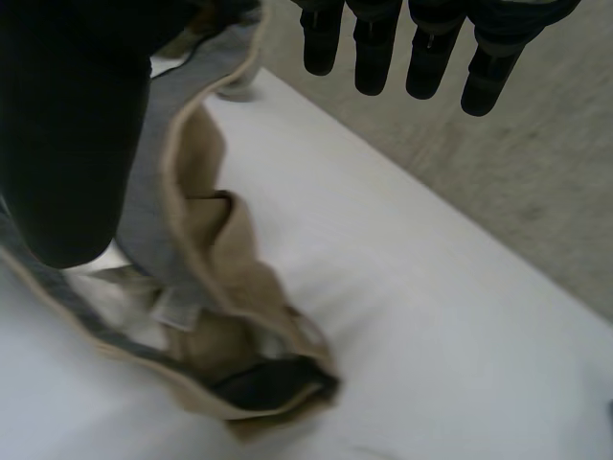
**The spot at pixel (408,32) is how far from the camera in cm? Round it. Just the number.**
66

**does the spot at pixel (509,89) sit further than 100 cm away from the lens**
no

**Tell me whether the spot at pixel (611,185) is closer to the camera than the spot at pixel (302,429).**
no

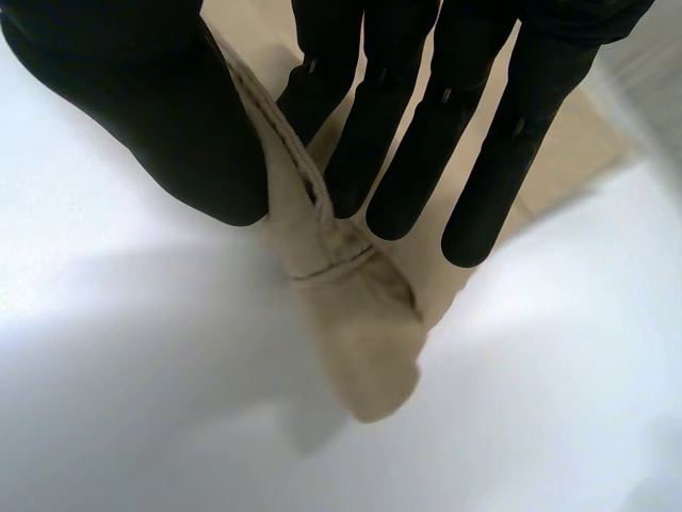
**The spot at pixel (622,123) is how far from the camera in cm? Round it. Just the number.**
55

**does the spot at pixel (619,117) sit further than 30 cm away from the lens**
yes

**Tell me whether the spot at pixel (624,171) is closer to the camera than the spot at pixel (593,193).**
no

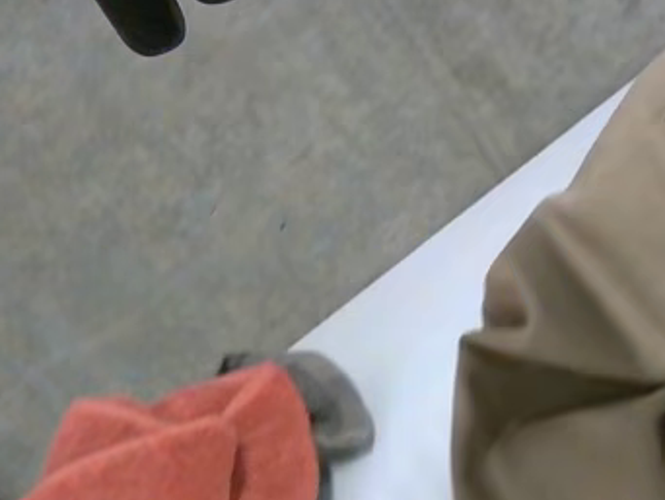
**The spot at pixel (8,213) is how far from the camera in cm? Round it. Just the number.**
69

**does the spot at pixel (279,16) sit further than 100 cm away from the lens**
no

